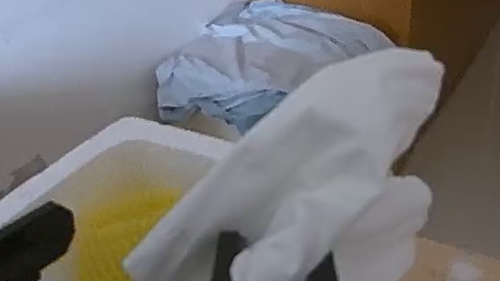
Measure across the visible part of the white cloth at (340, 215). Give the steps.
Real size ~ 5.2 cm
Endpoints: (245, 137), (407, 270)
Size in the image = sqrt((407 - 245)**2 + (270 - 137)**2) = 210 px
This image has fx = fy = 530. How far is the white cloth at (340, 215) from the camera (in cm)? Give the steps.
Distance = focal length * real size / size in the image = 530 * 5.2 / 210 = 13.1 cm
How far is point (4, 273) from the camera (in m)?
0.124
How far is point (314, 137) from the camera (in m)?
0.125
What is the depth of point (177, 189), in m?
0.284
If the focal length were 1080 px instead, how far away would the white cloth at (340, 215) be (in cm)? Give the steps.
Distance = focal length * real size / size in the image = 1080 * 5.2 / 210 = 26.7 cm
